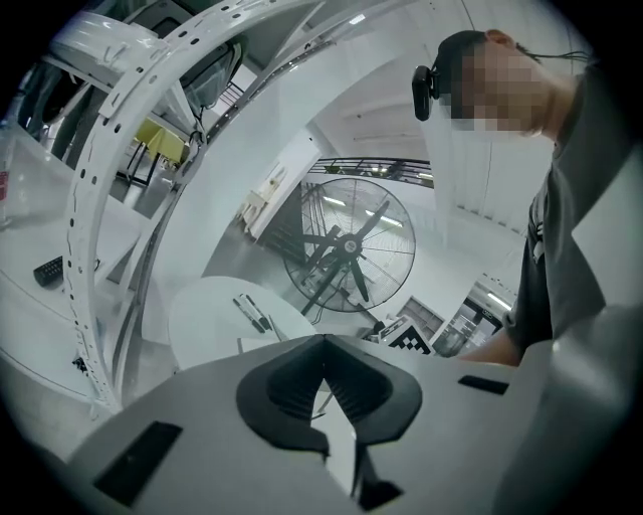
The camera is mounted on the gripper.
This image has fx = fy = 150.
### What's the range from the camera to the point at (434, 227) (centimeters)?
About 277.3cm.

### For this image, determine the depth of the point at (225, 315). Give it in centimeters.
Close to 34.7cm.

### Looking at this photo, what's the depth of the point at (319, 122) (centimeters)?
About 439.3cm from the camera.

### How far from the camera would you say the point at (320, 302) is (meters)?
About 0.936m from the camera.

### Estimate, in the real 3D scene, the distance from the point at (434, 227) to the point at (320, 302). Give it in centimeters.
Just about 318.6cm.

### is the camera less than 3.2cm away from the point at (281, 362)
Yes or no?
No.

